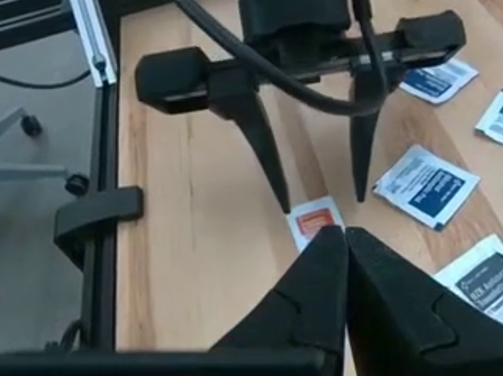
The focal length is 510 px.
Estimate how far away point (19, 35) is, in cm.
50.1
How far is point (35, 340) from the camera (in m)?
1.207
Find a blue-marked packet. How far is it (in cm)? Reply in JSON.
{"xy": [425, 186], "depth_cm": 32.0}
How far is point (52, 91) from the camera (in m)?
1.800
